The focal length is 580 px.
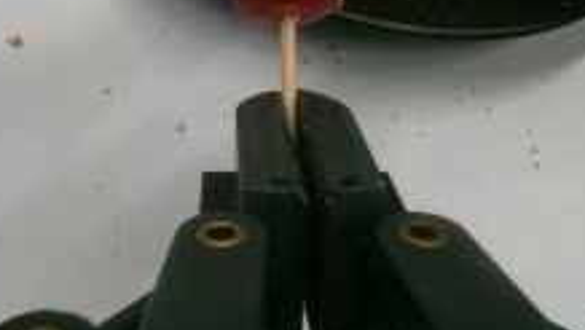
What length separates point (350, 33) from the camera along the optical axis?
189mm

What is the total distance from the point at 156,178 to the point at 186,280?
0.292 feet

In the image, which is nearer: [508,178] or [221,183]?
[221,183]

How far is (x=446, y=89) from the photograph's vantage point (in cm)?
18.5

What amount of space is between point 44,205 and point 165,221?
0.030 m

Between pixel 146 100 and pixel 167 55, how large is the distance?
0.018m

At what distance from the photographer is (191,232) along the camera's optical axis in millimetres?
73

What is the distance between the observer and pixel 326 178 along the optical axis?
8.0 centimetres

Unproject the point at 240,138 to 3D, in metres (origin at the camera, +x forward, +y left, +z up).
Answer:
(0.091, 0.008, 0.004)

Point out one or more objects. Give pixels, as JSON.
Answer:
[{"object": "thin wooden skewer", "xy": [285, 60]}]

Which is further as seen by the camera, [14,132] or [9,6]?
[9,6]

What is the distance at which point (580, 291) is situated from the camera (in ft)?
0.523

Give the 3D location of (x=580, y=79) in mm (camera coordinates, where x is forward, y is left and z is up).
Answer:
(201, -94, 29)

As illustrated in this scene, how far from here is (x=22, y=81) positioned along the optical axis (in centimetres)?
15.5

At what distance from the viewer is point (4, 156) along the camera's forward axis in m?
0.143

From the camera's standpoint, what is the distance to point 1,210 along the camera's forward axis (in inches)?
5.35

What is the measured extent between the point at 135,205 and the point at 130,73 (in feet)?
0.137
